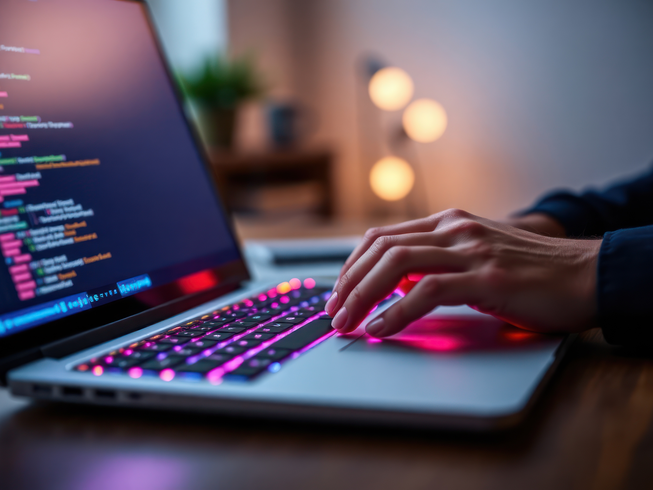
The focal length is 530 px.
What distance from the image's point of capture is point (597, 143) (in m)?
2.33

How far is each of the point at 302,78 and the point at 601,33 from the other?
56.0 inches

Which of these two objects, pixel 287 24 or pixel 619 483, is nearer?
pixel 619 483

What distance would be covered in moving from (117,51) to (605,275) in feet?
1.88

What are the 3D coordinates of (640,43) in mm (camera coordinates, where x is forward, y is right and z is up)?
(2190, 1265, 811)

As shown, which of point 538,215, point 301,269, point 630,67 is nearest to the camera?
point 538,215

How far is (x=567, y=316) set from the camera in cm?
43

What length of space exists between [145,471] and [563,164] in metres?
2.47

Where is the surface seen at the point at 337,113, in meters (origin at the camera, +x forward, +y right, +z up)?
(2.88, 0.06, 0.71)

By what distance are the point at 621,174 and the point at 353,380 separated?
7.70 ft

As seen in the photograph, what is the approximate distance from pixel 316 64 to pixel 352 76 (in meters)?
0.21

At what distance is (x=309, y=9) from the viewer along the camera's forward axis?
2797 mm

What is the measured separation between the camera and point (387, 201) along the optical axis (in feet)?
9.35

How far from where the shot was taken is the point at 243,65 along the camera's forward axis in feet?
7.27

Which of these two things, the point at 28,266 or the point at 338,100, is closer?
the point at 28,266

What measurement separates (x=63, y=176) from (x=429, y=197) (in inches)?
93.8

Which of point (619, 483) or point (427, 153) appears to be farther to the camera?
point (427, 153)

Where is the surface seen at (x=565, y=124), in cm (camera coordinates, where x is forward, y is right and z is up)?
(238, 105, 53)

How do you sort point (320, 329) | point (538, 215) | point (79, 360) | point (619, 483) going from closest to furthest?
point (619, 483), point (79, 360), point (320, 329), point (538, 215)

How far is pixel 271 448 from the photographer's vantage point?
303 millimetres

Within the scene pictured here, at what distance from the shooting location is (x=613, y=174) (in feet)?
7.60

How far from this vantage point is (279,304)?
0.57 meters

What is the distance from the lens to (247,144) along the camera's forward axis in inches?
117
